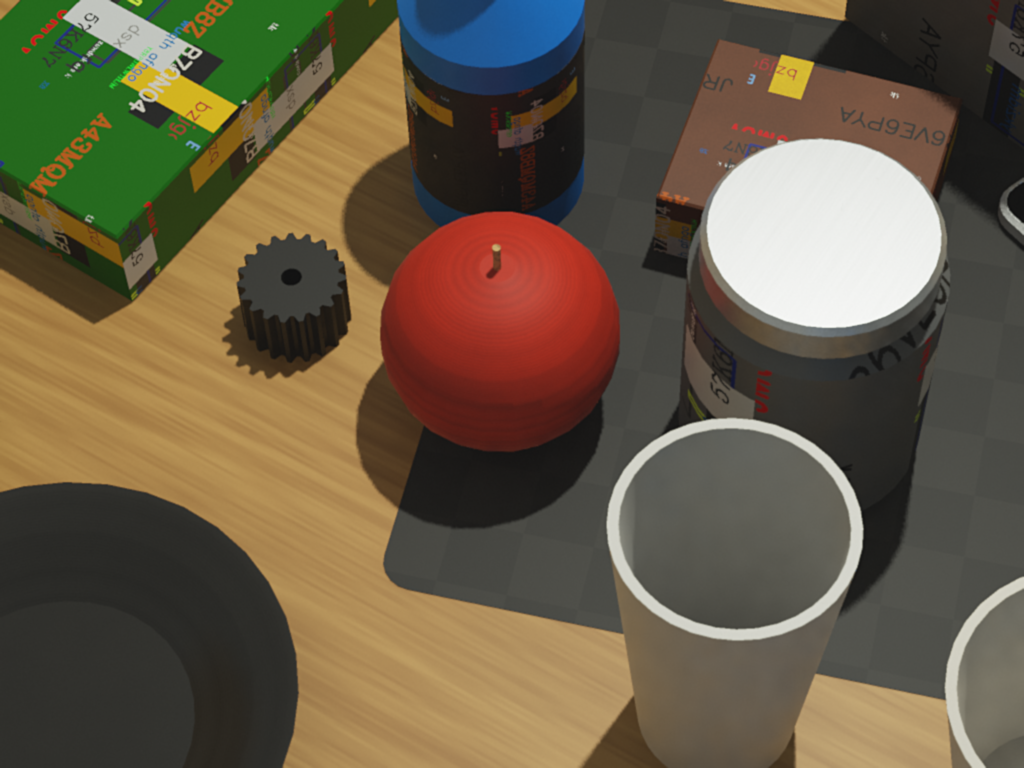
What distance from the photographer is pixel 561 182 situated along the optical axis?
0.864m

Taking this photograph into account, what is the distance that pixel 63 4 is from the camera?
0.892m

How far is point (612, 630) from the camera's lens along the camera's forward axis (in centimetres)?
79.7

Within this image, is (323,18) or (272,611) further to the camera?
(323,18)

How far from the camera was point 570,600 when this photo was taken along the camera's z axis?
2.633ft

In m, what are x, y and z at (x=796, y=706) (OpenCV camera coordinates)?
(0.081, 0.092, 0.736)

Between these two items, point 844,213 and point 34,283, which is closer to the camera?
point 844,213

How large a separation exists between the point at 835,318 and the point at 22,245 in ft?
0.988

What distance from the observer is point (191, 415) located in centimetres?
84.3

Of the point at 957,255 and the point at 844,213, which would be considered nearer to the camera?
the point at 844,213

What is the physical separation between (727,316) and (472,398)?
3.47 inches

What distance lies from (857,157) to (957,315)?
0.117 meters

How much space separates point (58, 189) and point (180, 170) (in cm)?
4.0

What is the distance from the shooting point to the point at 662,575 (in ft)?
2.455

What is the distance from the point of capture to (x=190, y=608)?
79.3cm

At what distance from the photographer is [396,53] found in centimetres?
92.5

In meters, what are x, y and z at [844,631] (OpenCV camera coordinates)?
(0.102, 0.076, 0.795)
